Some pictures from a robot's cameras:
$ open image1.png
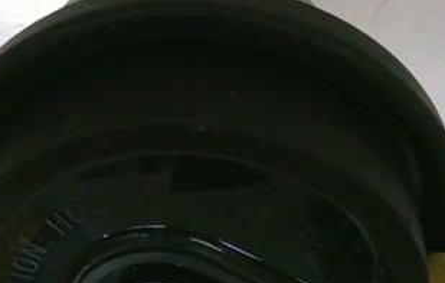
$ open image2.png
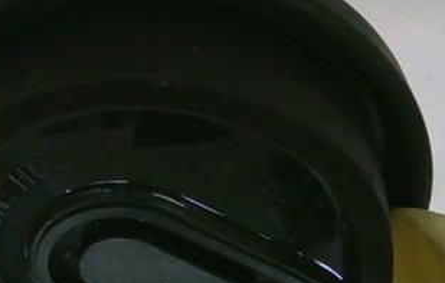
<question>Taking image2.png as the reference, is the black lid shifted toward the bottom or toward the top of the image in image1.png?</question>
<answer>toward the bottom</answer>
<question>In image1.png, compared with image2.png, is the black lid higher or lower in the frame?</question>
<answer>lower</answer>
